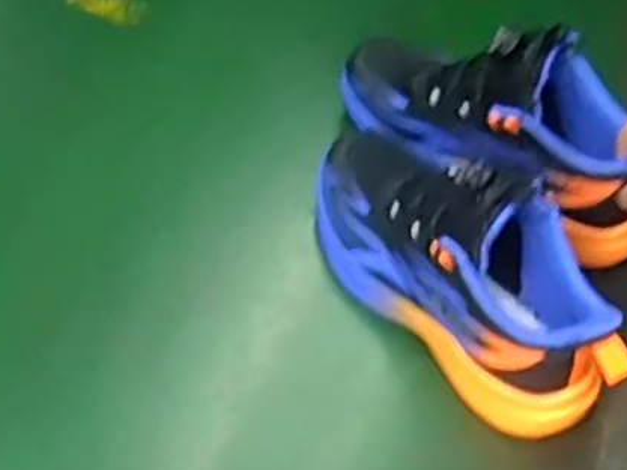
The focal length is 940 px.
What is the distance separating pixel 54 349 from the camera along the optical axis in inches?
24.79

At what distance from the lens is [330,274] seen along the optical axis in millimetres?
649

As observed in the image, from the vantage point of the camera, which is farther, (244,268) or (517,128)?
(244,268)

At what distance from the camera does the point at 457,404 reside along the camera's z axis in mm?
596

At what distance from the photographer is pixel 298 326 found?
64.4 centimetres

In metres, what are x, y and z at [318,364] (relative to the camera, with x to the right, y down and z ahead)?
(0.003, 0.086, 0.629)

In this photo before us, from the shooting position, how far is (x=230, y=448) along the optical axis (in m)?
0.602

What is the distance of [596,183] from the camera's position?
0.585 metres

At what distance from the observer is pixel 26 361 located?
2.043ft

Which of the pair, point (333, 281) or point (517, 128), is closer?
point (517, 128)

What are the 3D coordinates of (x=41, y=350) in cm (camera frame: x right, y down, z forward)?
(-17.7, 7.5, 62.8)

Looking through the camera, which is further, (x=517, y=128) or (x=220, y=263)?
(x=220, y=263)

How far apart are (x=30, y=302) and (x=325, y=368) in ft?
0.659

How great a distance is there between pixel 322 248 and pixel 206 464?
0.528 ft

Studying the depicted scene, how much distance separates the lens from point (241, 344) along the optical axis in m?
0.641

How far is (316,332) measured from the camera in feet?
2.099

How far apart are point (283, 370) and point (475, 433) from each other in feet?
0.440

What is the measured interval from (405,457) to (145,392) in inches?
6.87

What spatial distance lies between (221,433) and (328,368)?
81mm

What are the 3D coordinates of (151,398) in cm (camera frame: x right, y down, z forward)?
(-10.5, 10.7, 62.1)

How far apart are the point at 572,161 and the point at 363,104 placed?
17.3 centimetres
